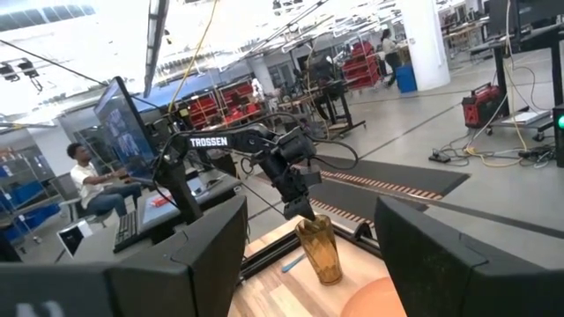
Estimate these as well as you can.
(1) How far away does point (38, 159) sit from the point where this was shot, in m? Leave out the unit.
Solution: 4.907
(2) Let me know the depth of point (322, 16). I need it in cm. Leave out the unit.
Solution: 588.9
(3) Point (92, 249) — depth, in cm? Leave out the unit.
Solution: 132.0
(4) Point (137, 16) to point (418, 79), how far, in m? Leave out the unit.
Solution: 5.253
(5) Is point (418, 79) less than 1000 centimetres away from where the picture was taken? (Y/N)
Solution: Y.
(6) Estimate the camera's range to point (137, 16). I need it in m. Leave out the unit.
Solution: 3.869
